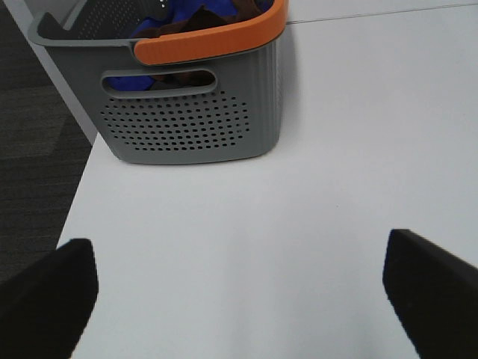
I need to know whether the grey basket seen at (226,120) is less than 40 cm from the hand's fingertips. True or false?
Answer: True.
